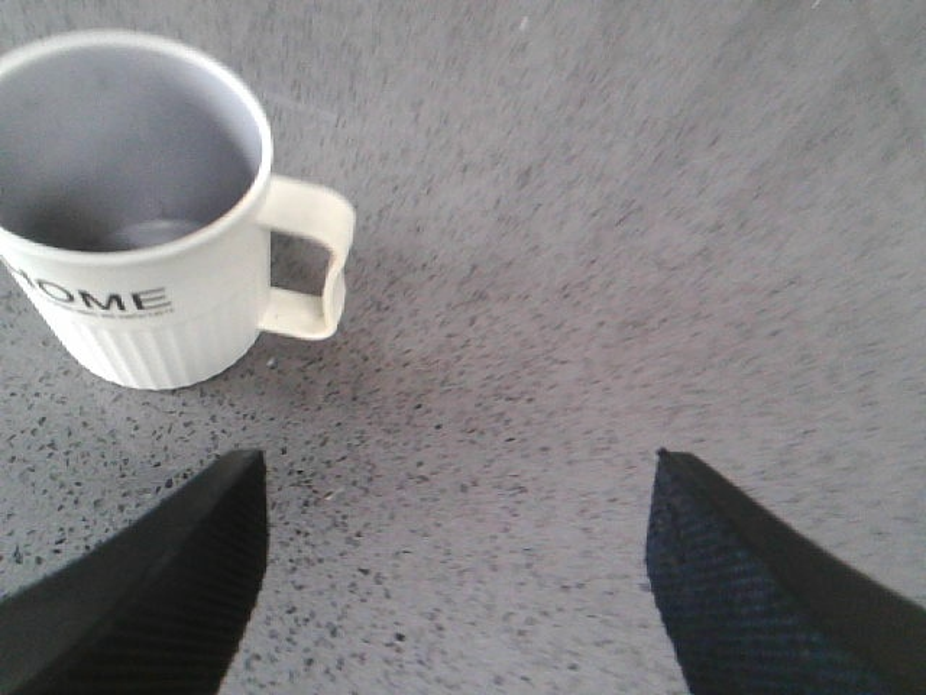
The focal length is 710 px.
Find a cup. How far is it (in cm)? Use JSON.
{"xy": [142, 201], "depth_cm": 28.3}
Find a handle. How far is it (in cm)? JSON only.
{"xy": [307, 210], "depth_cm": 21.5}
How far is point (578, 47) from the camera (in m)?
0.398
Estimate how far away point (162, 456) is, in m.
0.253
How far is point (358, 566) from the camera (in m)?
0.247
